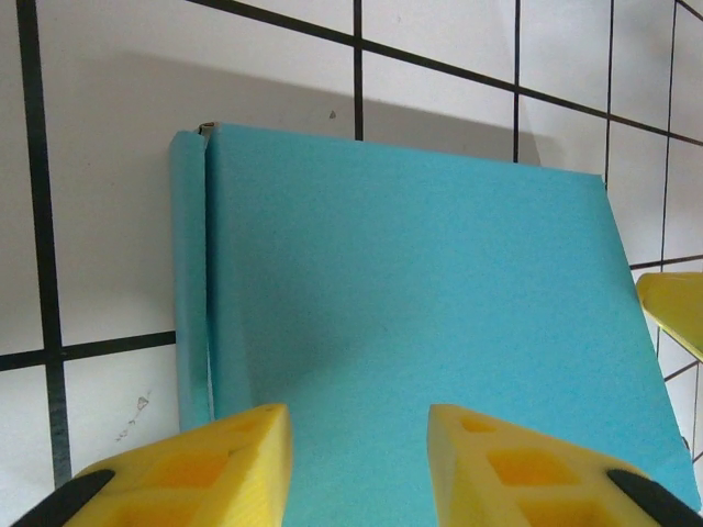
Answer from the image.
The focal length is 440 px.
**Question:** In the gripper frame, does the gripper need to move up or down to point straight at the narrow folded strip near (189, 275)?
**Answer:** up

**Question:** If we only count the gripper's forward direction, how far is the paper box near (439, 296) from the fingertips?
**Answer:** 3.8 centimetres

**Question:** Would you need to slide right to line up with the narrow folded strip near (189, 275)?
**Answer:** no

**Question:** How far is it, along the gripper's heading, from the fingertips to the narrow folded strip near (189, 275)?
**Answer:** 2.9 centimetres

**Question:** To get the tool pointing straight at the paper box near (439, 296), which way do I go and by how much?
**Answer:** 2.4 centimetres to the right, then 0.9 centimetres up

